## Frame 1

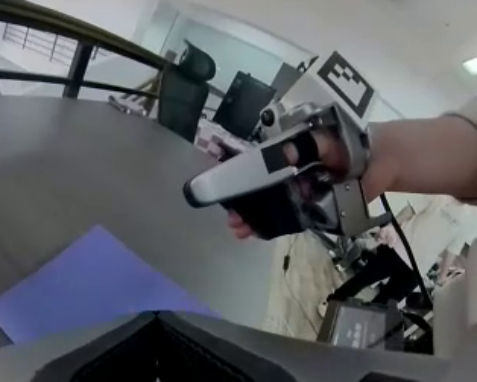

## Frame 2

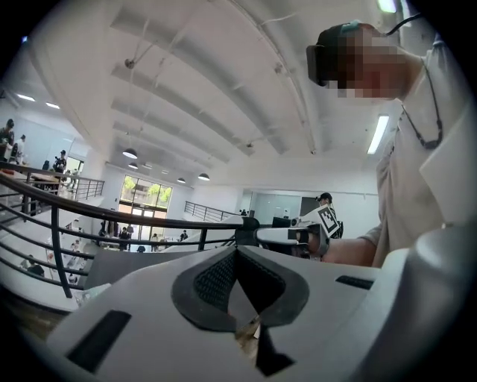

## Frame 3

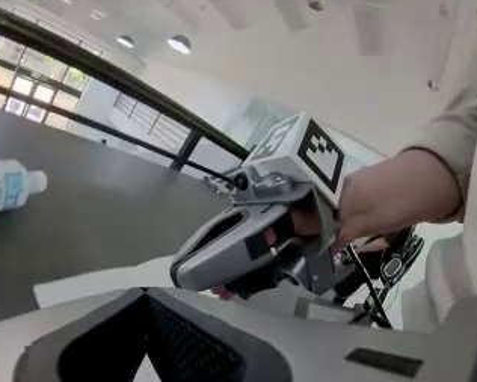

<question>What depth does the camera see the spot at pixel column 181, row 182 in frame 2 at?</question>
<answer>Roughly 7.14m.</answer>
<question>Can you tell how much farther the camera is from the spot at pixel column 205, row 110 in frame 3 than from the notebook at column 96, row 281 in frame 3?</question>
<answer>It's 4.99m farther away.</answer>
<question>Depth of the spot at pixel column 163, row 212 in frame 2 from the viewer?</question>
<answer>About 6.73m.</answer>
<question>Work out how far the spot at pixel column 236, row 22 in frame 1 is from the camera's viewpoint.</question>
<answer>3.33m, roughly.</answer>
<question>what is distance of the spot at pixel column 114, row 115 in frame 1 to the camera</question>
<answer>Maybe 0.72m.</answer>
